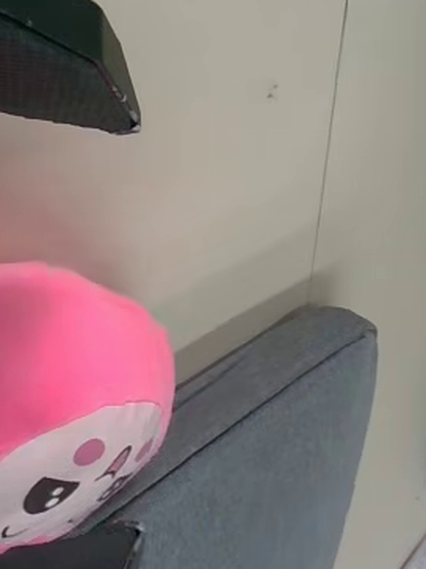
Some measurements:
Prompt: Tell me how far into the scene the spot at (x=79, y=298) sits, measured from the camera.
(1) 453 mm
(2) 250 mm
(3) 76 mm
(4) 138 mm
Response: (4)

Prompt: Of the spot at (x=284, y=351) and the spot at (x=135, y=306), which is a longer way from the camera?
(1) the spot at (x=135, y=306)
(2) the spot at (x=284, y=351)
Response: (2)

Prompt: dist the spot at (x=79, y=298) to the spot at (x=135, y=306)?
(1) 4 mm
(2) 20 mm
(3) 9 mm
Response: (2)

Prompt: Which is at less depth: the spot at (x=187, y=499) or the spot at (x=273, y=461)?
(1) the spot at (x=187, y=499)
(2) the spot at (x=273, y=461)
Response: (1)

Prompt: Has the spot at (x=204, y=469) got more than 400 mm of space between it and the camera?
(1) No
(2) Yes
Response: (1)

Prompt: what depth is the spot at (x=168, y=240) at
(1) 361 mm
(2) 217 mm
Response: (2)

